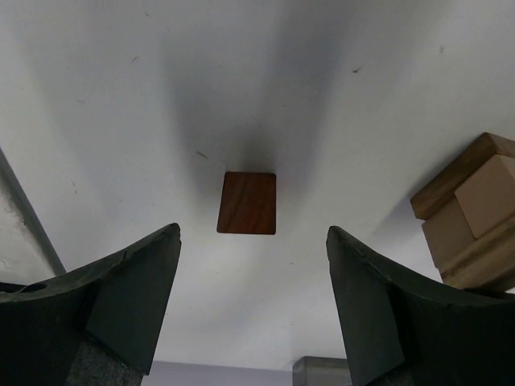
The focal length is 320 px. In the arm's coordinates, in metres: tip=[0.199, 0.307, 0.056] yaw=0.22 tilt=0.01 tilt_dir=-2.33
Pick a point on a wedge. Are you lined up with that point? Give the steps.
Wedge: pixel (246, 203)
Going straight down, the gripper lands at: (256, 163)
Gap right in the image ≈ -0.005 m
Gap up in the image ≈ -0.007 m
Image right, in the arm's axes = (cos(yaw), sin(yaw)) = (cos(0.22), sin(0.22)) = (0.976, 0.218)
Image up, in the arm's axes = (-sin(yaw), cos(yaw)) = (-0.218, 0.976)
Move = gap right · image right + gap up · image up = -0.005 · (0.976, 0.218) + (-0.007) · (-0.218, 0.976) = (-0.003, -0.008) m
Goal = tip + move = (0.199, 0.307) + (-0.003, -0.008) = (0.196, 0.299) m
Distance to move = √((-0.003)² + (-0.008)²) = 0.009 m
Lined up (within 0.02 m)? 0.009 < 0.02, so yes
